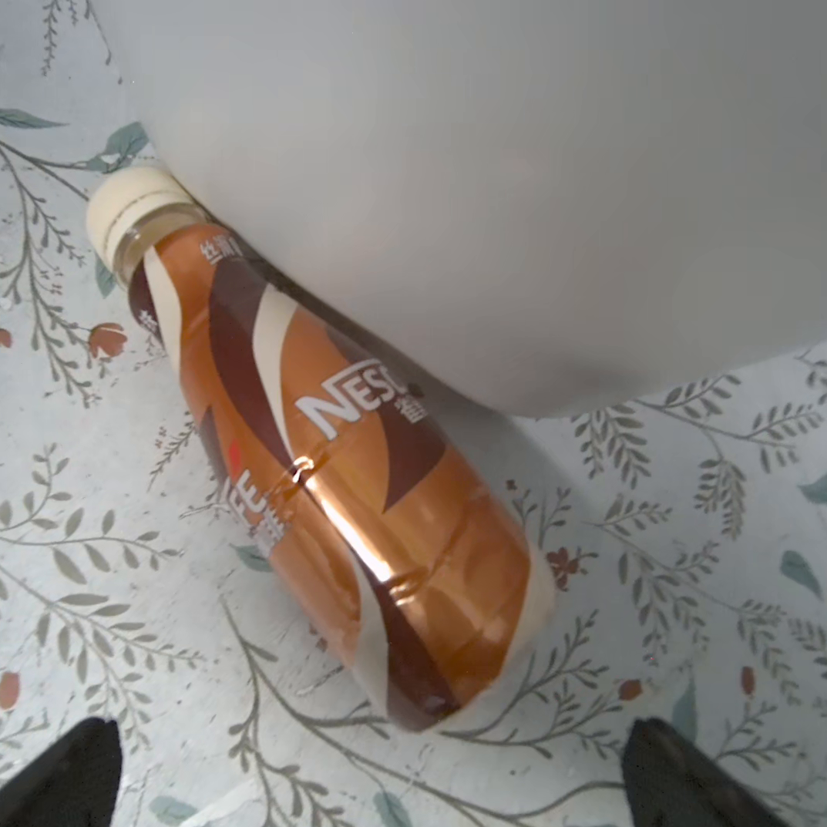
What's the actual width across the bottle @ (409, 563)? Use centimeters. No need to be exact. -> 5
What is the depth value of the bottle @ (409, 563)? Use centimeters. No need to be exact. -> 12
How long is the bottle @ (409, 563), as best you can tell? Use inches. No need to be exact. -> 7
